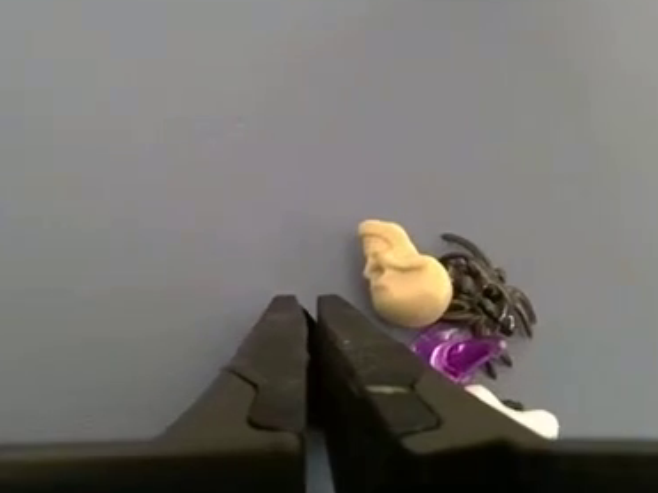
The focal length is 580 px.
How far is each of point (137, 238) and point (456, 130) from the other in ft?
0.281

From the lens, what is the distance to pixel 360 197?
0.419 feet

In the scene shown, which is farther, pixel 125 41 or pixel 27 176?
pixel 125 41

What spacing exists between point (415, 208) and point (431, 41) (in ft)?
0.179

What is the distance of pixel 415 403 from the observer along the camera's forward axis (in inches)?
2.66

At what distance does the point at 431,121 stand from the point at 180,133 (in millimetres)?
64

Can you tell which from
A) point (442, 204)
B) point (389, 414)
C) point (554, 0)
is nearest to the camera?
point (389, 414)

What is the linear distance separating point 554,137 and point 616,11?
73 millimetres

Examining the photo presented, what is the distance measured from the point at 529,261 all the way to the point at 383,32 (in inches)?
2.70

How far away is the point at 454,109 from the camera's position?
152 millimetres

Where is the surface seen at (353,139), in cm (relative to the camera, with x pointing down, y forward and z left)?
(-2.5, 13.3, -0.5)

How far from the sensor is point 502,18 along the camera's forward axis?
6.97 inches

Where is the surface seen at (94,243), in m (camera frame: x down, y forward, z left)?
(0.000, 0.098, 0.042)

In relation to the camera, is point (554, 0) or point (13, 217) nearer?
point (13, 217)

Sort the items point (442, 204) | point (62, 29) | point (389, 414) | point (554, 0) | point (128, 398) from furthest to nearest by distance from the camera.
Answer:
point (554, 0)
point (442, 204)
point (62, 29)
point (128, 398)
point (389, 414)

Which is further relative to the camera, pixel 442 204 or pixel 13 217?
pixel 442 204

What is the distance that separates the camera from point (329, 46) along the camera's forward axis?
0.143m

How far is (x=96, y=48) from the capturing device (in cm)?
11.5

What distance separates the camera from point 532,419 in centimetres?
11.8

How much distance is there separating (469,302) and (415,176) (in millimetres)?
32

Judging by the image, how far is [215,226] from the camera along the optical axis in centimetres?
11.0

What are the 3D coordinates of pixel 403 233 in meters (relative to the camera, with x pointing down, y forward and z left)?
(-0.003, 0.119, -0.014)

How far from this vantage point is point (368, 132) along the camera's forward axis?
136 millimetres
